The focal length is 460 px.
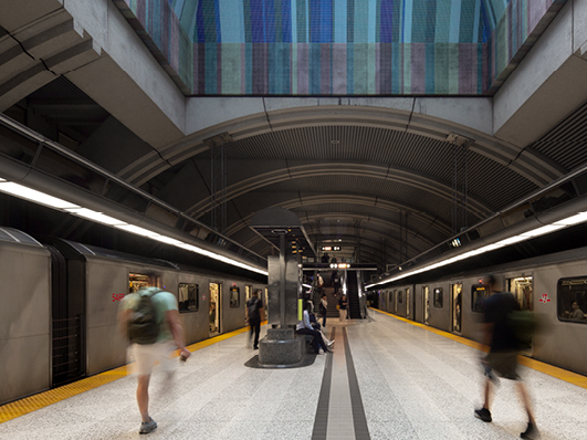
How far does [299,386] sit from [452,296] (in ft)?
31.4

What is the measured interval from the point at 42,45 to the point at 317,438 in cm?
553

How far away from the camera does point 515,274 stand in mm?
9459

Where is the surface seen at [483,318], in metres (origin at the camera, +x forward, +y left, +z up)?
(4.38, -1.87, -0.97)

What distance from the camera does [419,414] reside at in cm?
493

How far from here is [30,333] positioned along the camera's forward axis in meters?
6.15

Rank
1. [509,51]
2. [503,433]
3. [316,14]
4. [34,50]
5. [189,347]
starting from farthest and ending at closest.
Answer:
[189,347], [316,14], [509,51], [34,50], [503,433]

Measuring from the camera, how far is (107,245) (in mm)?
11095

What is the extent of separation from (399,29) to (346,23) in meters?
1.07

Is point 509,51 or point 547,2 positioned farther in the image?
point 509,51

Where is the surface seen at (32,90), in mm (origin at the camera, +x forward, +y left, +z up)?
(6692, 3566, 1787)

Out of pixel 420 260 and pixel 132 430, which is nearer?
pixel 132 430

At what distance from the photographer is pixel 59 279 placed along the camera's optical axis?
23.0 ft

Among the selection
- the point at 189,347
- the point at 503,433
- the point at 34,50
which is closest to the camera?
the point at 503,433

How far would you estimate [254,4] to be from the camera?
922cm

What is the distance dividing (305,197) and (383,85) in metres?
9.05

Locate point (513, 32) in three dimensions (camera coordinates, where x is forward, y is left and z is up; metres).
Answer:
(7.50, -3.72, 3.17)

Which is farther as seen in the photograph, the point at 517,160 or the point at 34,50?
the point at 517,160

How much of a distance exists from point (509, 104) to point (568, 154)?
5.22 feet

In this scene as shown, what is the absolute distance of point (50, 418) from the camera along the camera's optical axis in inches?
200

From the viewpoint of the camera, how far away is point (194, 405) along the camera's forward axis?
18.2 ft

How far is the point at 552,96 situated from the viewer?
6912 mm

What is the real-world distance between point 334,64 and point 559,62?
4.35 meters
